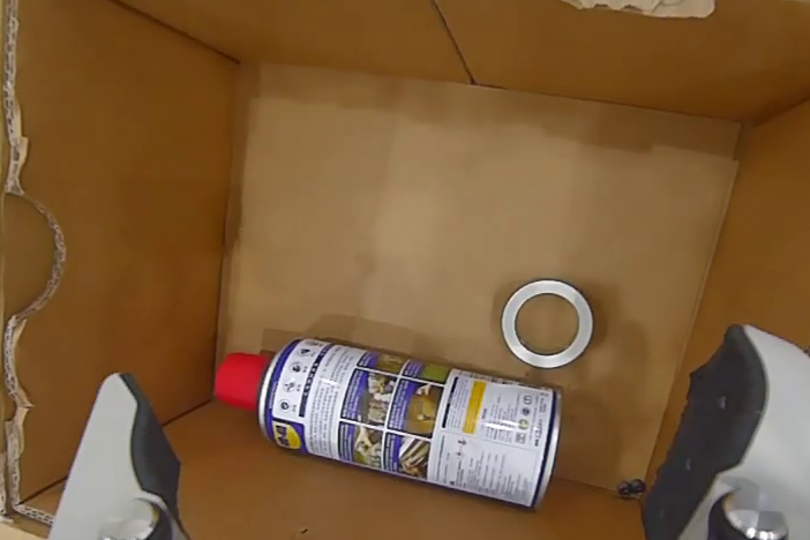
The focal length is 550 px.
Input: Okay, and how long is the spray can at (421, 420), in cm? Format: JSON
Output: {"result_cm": 18.9}
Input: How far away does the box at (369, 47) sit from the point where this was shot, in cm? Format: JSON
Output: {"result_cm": 25.8}
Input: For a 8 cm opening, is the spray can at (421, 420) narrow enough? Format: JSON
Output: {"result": true}
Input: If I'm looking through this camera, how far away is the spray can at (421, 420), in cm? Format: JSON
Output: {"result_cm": 27.8}
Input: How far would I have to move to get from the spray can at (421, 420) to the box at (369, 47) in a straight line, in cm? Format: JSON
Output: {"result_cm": 18.1}
